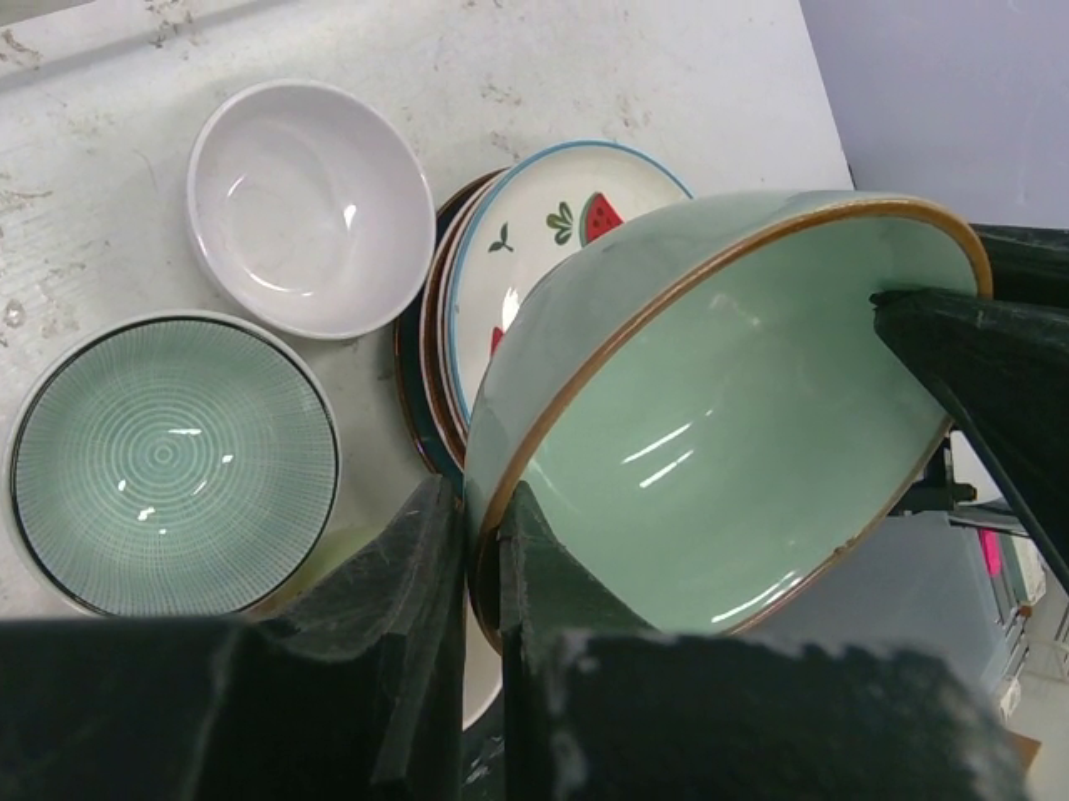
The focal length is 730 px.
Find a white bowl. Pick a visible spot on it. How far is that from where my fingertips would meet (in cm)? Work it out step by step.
Where the fingertips would meet: pixel (482, 491), depth ≈ 14.9 cm
White bowl: pixel (311, 217), depth ≈ 35.2 cm
Forward = object depth − fingertip depth = 35.2 − 14.9 = 20.3 cm
Right of the fingertips ≈ -9.1 cm
Down from the fingertips ≈ -11.1 cm
Distance = √(forward² + right² + down²) = √(20.3² + (-9.1)² + (-11.1)²) = 24.9 cm
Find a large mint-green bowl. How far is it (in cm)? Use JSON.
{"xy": [174, 443], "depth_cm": 28.3}
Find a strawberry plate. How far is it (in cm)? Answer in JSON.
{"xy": [587, 184], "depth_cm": 38.6}
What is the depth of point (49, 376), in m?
0.24
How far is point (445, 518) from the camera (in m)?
0.11
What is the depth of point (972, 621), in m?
0.82
